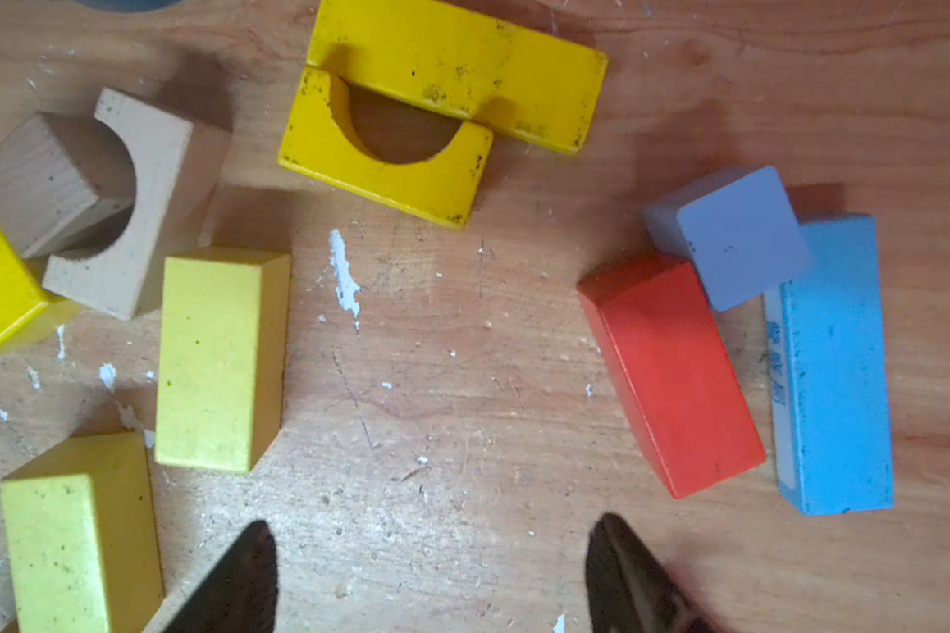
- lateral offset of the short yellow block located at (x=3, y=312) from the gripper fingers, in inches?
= left: 5
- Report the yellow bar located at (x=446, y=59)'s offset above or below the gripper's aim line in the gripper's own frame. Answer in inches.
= up: 2
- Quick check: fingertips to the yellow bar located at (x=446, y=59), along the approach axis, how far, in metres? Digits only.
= 0.11
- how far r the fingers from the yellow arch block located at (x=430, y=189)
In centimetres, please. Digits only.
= 9
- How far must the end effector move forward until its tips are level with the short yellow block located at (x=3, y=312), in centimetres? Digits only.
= 7
